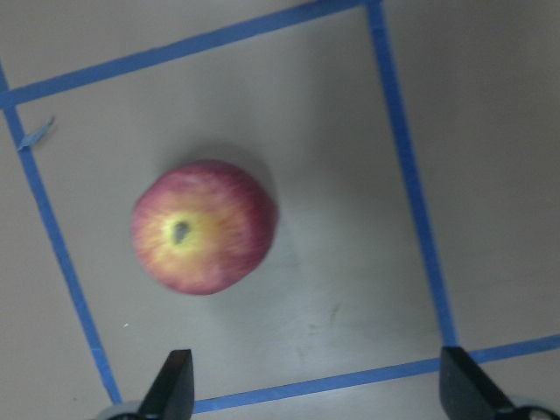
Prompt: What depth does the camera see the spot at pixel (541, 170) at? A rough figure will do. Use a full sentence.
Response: Relative to the camera, the spot at pixel (541, 170) sits at a depth of 9 inches.

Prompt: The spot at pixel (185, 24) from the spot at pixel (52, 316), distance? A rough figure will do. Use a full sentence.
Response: The Euclidean distance from the spot at pixel (185, 24) to the spot at pixel (52, 316) measures 8 inches.

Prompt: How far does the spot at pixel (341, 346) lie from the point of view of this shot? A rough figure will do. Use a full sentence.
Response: The spot at pixel (341, 346) appears at a camera distance of 11 inches.

